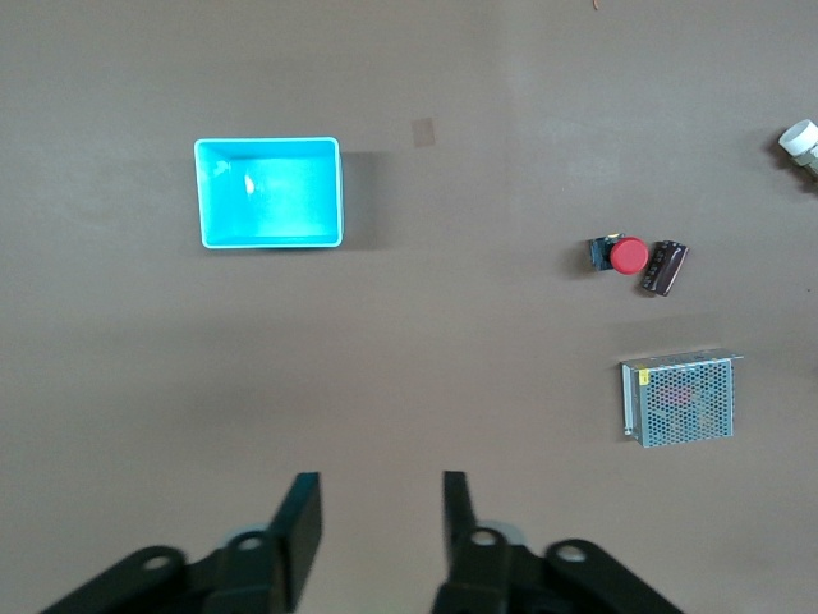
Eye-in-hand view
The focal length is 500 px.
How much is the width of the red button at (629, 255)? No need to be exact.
roughly 4 cm

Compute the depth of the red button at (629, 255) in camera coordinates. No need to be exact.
roughly 51 cm

